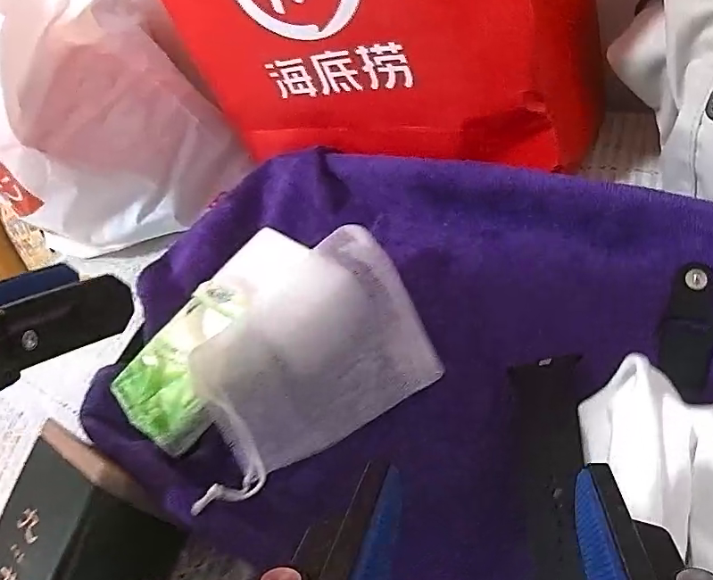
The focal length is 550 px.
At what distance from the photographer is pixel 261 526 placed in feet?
0.723

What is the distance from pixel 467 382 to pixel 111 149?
28.8cm

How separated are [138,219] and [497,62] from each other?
0.908 feet

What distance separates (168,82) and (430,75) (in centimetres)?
21.2

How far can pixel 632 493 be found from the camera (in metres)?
0.131

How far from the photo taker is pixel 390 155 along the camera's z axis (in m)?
0.307

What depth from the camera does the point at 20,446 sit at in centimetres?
35.0

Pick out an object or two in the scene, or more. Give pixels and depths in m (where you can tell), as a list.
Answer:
- purple towel (522,240): 0.268 m
- dark green box (40,552): 0.194 m
- white mesh drawstring pouch (335,356)
- white cloth (700,454): 0.126 m
- green tissue pack (156,383): 0.267 m
- black watch strap (553,445): 0.179 m

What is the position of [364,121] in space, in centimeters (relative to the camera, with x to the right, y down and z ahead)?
(0.2, -9.5, 30.4)

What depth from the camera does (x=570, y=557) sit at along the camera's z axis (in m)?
0.145

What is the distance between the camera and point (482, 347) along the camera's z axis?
24.0 cm

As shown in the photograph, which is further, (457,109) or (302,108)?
(302,108)

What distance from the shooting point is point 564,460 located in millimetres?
171

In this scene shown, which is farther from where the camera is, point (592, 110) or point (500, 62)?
point (592, 110)

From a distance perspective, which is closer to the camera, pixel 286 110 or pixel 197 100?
pixel 286 110

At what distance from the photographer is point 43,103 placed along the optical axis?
1.018 ft

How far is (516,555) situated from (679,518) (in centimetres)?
7.2

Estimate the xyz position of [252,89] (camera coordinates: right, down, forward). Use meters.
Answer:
(-0.070, -0.125, 0.329)
